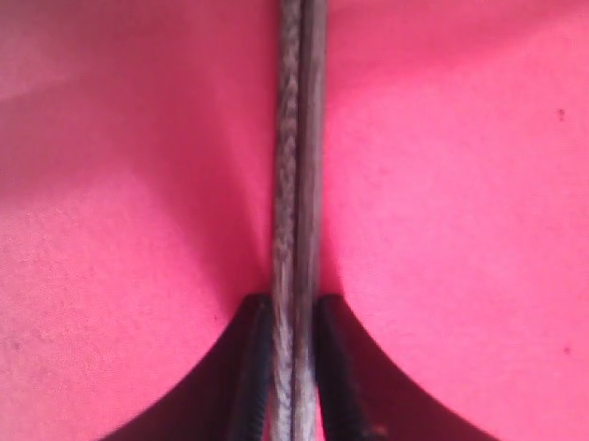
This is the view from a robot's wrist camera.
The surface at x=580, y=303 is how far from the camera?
0.116 metres
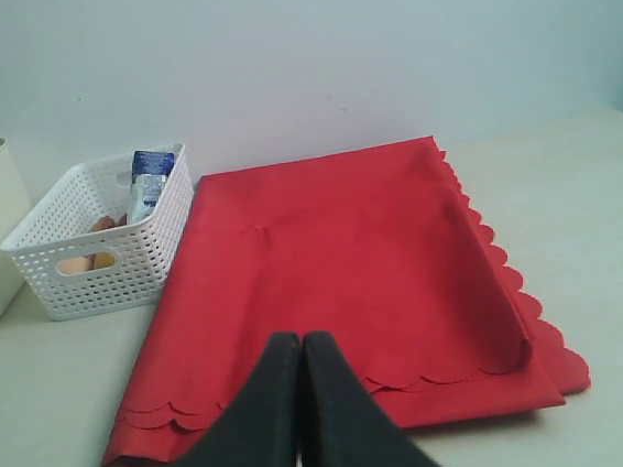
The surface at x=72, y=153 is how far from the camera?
0.663 metres
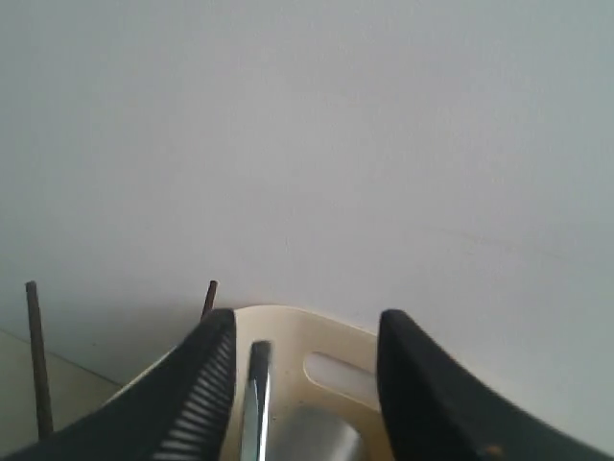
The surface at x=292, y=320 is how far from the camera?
0.302 metres
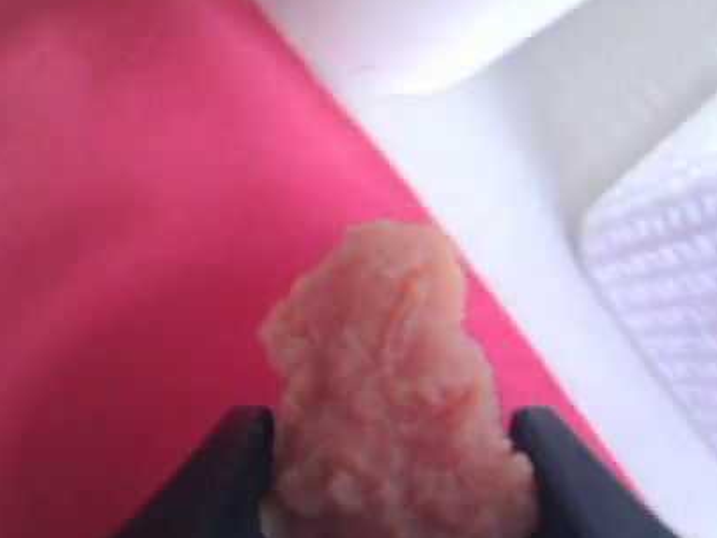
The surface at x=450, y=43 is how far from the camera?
0.196 metres
